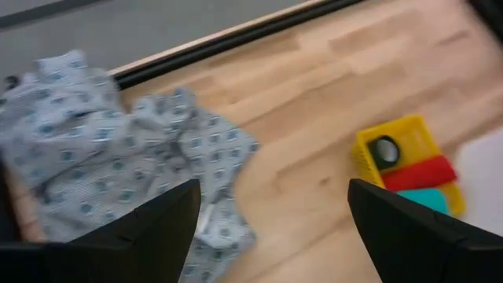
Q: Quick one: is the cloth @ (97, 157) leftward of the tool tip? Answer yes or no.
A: yes
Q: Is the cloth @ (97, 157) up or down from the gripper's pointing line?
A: down
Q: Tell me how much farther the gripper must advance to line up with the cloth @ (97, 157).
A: 17.0 cm
